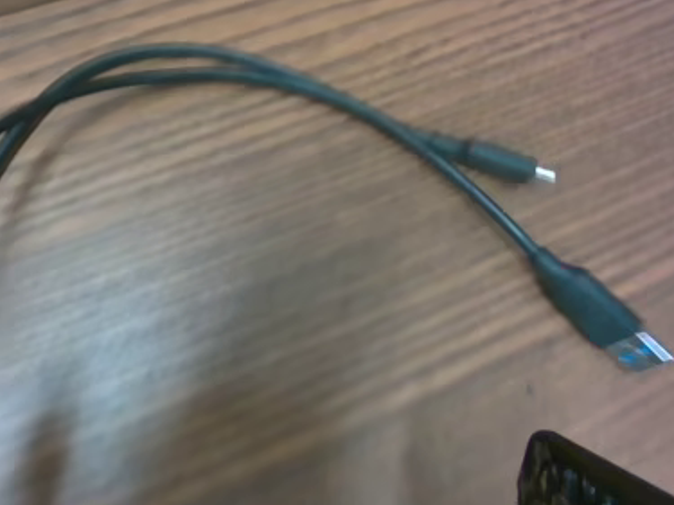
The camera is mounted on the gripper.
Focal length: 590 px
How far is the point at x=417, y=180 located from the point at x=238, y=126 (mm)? About 64 mm, straight-line.
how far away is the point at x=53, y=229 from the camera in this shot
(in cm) About 16.9 cm.
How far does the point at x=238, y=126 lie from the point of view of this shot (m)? Maybe 0.194 m.
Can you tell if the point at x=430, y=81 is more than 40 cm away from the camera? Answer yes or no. No.
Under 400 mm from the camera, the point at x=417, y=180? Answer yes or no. Yes.
